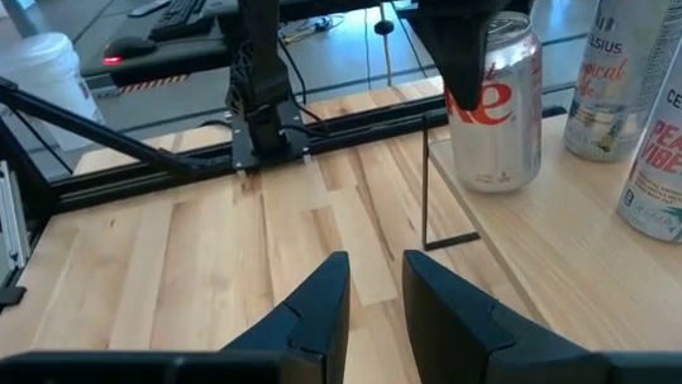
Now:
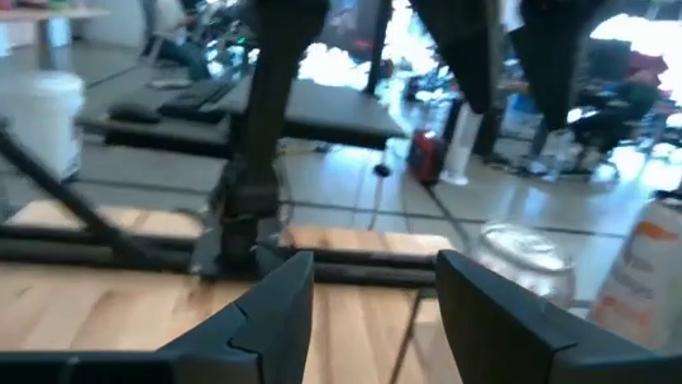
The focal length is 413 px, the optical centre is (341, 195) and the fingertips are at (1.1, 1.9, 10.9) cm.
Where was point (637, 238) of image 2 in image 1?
[602, 1]
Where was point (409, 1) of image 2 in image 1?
out of view
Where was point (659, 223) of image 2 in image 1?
out of view
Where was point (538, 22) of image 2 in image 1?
out of view
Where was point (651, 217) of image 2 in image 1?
out of view
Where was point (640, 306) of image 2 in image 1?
[614, 62]
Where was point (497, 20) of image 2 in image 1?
out of view
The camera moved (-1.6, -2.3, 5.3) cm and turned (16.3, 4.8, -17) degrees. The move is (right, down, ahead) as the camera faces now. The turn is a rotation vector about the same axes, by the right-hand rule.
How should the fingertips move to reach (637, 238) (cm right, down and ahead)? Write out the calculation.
Match in image 1: (602, 1)
Lens distortion: small
Corrected for the turn = (602, 1) rotated by (-16.3, -4.8, 17) degrees = (566, 203)
Disparity in x = 566 - 637 = -71 px
Pixels from centre = 566 - 341 = 225 px
Depth = (focal length * move right - pixels from centre * move ahead) / disparity = (413 * (-1.6) - 225 * 5.3) / (-71) = (-660.8 - 1192.5) / (-71) = -1853.3 / (-71) = 26.1 cm
Right of the camera: about 18.9 cm
Down from the camera: about 2.8 cm
Offset = (right, down, depth) - fingertips = (18.9, 2.8, 26.1) - (1.1, 1.9, 10.9) = (17.8, 0.9, 15.2) cm
Is that point where the fingertips would close? no
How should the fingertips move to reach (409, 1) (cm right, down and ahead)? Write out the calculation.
Match in image 1: out of view, so can't triangulate
Depth by eye: about 19.6 cm
Right of the camera = (x - centre x) * depth / focal length = (409 - 341) * 19.6 / 413 = 3.2 cm
Down from the camera = (y - centre y) * depth / focal length = (1 - 195) * 19.6 / 413 = -9.2 cm
Offset = (right, down, depth) - fingertips = (3.2, -9.2, 19.6) - (1.1, 1.9, 10.9) = (2.1, -11.1, 8.7) cm
Is that point where the fingertips would close? no
